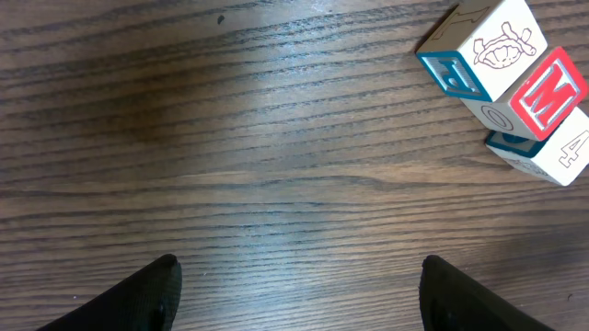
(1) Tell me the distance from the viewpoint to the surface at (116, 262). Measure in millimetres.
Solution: 143
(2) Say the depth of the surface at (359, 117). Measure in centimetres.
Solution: 14
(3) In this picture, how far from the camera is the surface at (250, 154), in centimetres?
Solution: 14
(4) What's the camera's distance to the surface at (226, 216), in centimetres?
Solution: 15
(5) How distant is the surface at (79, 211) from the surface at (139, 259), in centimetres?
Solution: 4
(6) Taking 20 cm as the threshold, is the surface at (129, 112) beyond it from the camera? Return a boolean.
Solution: false
